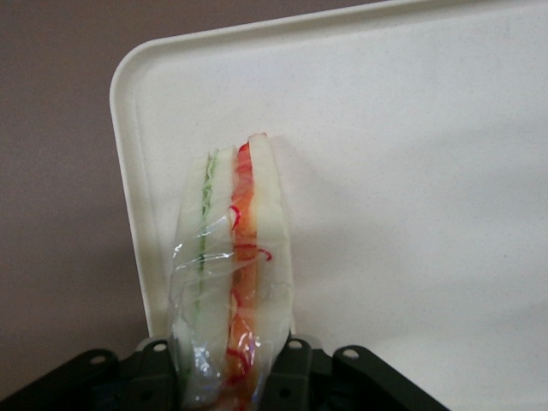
How far off is the tray at 411,171 from whoever took this picture? Give it in cm. Just the number. 20.0
The sandwich at 232,274 vs pixel 128,332: is the first one farther from the camera? Yes or no? no
Which sits in front relative to the camera, pixel 254,191 or pixel 457,390? pixel 254,191
Pixel 161,150 — depth? Give it in cm. Just the number. 21.2
distance from camera to pixel 439,254? Give it in cm. Just the number. 20.3
Estimate the distance between the camera and pixel 362,47. Give it in cm. Just the number. 19.7
